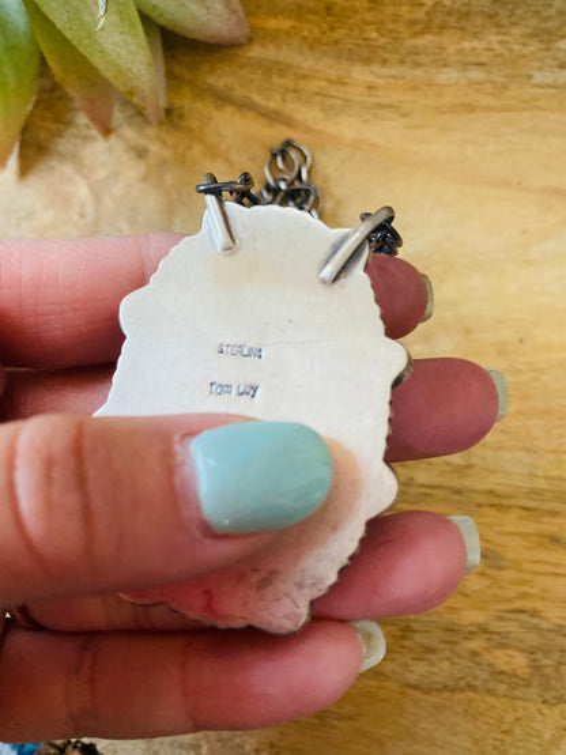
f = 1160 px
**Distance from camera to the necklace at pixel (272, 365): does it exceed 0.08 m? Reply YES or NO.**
YES

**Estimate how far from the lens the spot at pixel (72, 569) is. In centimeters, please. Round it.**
13 cm

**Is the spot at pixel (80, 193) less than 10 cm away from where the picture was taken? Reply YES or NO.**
NO

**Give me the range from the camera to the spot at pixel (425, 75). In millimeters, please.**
202 mm

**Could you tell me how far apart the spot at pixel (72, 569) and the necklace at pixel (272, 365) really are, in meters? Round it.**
0.04 m

